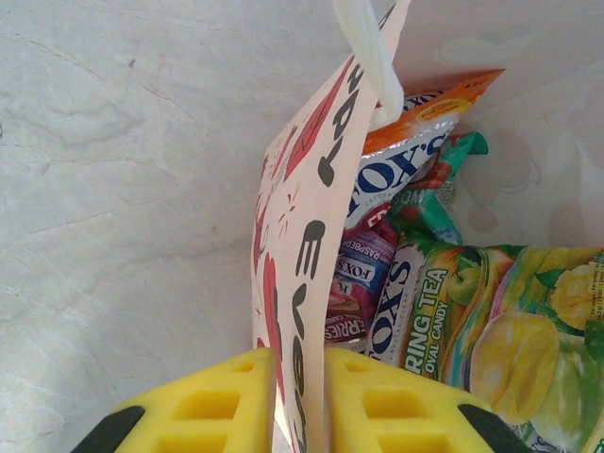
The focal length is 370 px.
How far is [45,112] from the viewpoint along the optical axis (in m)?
0.293

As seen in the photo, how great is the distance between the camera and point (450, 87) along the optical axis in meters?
0.206

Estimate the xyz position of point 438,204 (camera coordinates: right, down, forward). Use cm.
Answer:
(9.5, -1.6, 24.7)

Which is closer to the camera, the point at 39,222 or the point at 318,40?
the point at 39,222

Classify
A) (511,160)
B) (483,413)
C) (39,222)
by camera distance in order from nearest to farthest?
(483,413)
(511,160)
(39,222)

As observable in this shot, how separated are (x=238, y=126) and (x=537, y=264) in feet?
0.818

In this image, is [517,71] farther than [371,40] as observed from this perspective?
Yes

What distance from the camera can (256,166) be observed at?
0.329 metres

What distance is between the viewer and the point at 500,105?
21.1 centimetres

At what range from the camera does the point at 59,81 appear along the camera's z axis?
0.297 metres

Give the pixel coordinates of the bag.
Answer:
(307, 236)

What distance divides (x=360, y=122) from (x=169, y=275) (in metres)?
0.262

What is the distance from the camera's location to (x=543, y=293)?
17.9 cm

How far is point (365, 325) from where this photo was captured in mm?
260

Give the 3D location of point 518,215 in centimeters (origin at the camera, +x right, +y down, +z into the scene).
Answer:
(14.4, -0.8, 23.9)

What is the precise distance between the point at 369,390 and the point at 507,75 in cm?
18.3

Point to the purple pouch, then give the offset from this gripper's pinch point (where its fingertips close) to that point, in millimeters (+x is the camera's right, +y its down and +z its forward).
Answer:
(363,269), offset (44, -7, 154)

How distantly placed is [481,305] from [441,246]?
0.047m

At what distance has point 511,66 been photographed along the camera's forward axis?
17.7 centimetres
